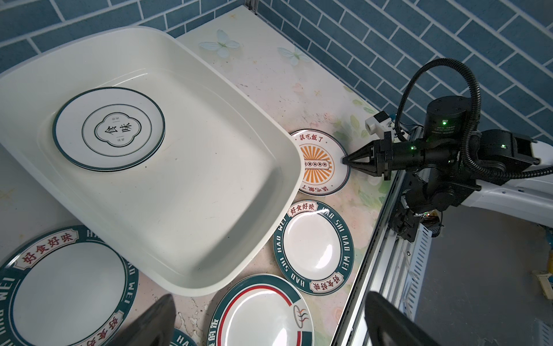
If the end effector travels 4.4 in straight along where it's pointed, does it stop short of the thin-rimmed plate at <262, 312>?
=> yes
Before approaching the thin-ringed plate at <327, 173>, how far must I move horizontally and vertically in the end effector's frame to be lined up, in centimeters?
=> right by 15.6 and down by 10.4
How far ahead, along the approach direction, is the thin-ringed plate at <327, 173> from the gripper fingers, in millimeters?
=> 399
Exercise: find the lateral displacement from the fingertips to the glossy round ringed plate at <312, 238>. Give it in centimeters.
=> right by 9.8
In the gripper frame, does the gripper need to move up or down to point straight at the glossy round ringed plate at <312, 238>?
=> down
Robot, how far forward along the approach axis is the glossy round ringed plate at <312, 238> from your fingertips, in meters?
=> 0.272
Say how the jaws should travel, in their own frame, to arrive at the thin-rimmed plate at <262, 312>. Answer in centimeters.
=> left by 0.9, down by 25.3 and forward by 15.7
